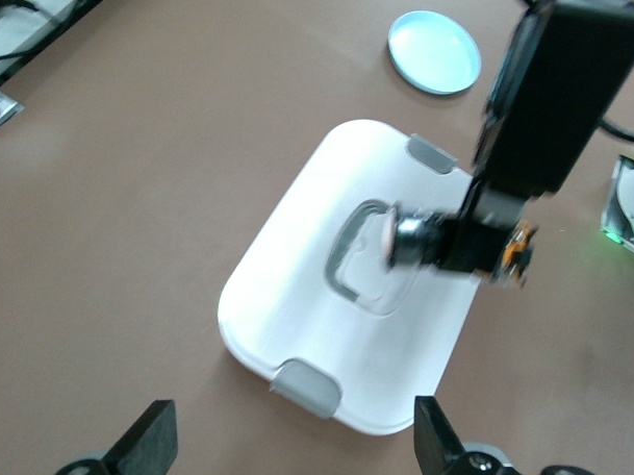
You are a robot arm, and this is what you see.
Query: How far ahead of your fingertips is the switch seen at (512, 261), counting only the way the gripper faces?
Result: Approximately 19.6 centimetres.
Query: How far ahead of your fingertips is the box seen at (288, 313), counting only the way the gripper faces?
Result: Approximately 24.0 centimetres.
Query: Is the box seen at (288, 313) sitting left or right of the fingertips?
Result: It's left for the box seen at (288, 313).
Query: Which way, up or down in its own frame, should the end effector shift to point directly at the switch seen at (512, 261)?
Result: Move the gripper up.
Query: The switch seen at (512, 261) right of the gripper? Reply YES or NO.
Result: YES
